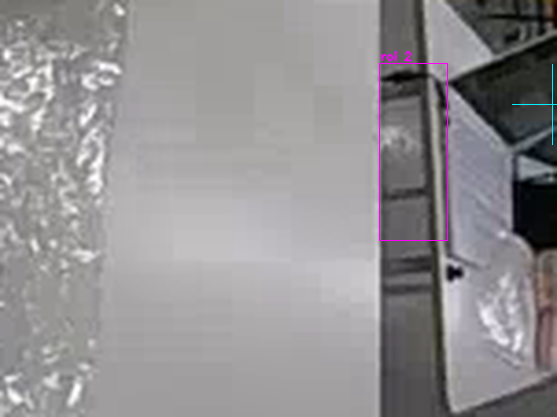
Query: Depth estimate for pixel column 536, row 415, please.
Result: about 5.43 m
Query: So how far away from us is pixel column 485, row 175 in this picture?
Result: about 1.27 m
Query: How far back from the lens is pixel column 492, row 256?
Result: about 1.20 m
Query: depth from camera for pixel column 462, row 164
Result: about 1.16 m
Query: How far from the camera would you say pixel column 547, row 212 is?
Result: about 1.49 m
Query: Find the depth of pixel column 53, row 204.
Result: about 0.30 m
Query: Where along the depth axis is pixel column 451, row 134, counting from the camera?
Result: about 1.12 m
